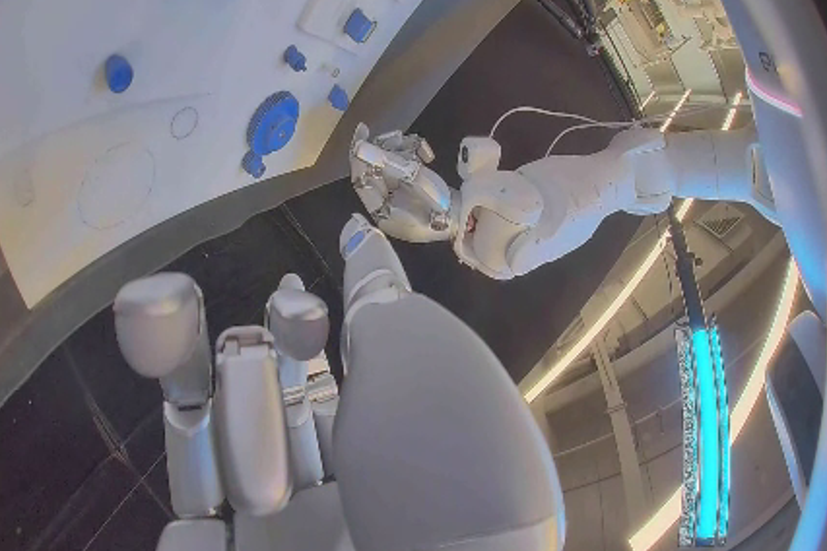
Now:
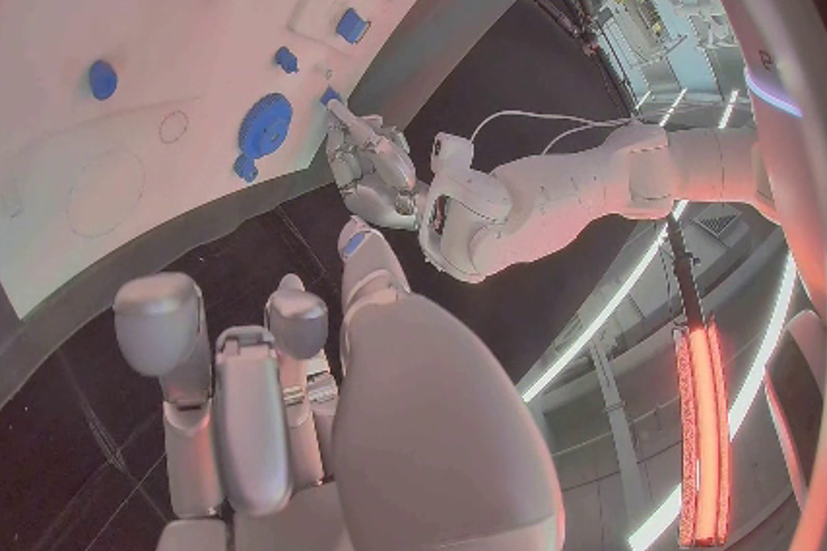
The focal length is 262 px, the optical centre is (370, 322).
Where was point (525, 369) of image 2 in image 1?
[527, 369]
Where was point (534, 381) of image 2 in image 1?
[536, 381]
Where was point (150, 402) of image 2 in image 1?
[154, 397]
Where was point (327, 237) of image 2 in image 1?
[330, 235]
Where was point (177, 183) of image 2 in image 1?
[187, 178]
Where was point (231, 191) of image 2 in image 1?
[239, 187]
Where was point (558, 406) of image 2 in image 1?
[560, 407]
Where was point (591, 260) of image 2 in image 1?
[593, 261]
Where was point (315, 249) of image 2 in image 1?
[319, 247]
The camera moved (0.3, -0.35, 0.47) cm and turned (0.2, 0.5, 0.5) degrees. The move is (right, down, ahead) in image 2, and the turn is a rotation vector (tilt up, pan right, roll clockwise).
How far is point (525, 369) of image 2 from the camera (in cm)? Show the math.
Same point in image 1: (527, 369)
Lens distortion: too large to triangulate
Depth by eye ≈ 117.7 cm
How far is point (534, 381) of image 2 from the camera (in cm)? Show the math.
Same point in image 1: (536, 381)
Lens distortion: too large to triangulate
Depth by eye ≈ 208.8 cm
